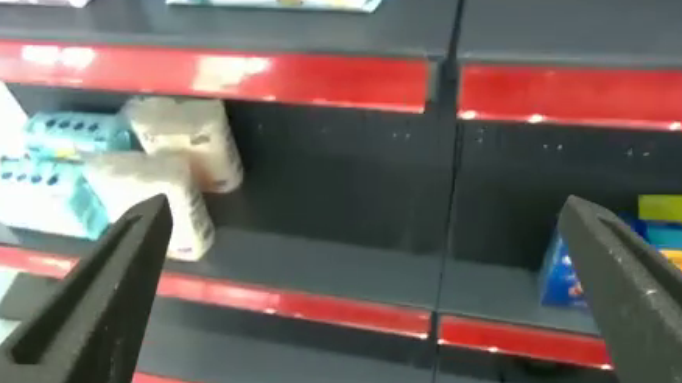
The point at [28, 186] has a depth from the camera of 85.5 cm.
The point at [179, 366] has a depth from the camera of 112.7 cm.
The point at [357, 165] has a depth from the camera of 92.5 cm.
